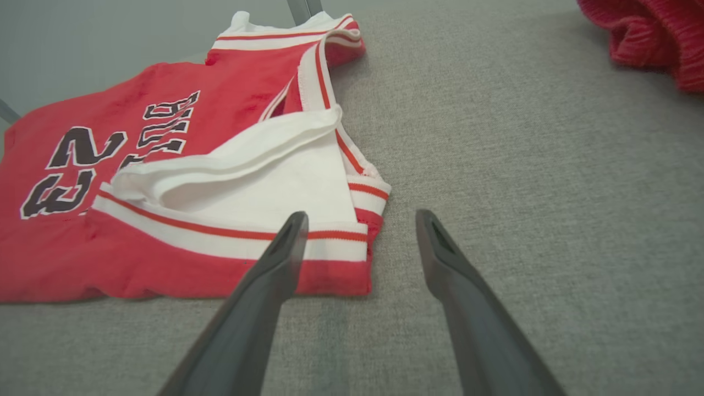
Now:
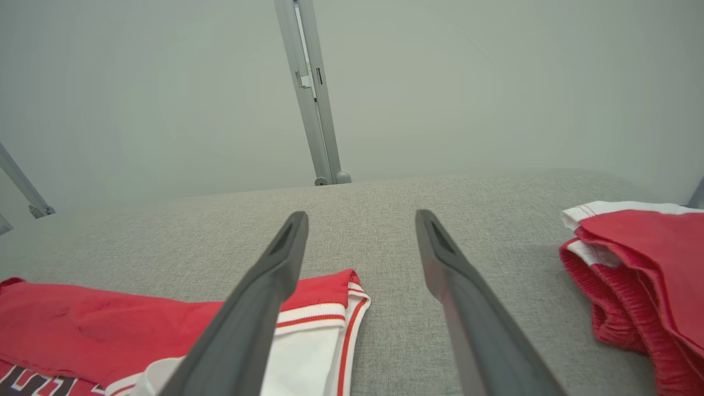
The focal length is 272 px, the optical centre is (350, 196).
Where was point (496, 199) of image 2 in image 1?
out of view
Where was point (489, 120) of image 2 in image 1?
out of view
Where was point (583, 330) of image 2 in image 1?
[600, 61]
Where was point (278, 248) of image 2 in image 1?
on the gripper
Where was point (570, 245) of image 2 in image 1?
out of view
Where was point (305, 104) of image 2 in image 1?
out of view
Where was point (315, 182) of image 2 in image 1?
hidden
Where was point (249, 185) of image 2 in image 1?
hidden
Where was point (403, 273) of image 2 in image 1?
[404, 54]
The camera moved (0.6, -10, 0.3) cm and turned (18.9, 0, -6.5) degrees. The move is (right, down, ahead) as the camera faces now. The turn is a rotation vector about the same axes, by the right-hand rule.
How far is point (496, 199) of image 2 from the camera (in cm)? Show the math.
Match in image 1: out of view, so can't triangulate
Depth by eye ≈ 32.3 cm
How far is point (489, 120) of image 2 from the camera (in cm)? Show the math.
Match in image 1: out of view, so can't triangulate
Depth by eye ≈ 61.9 cm
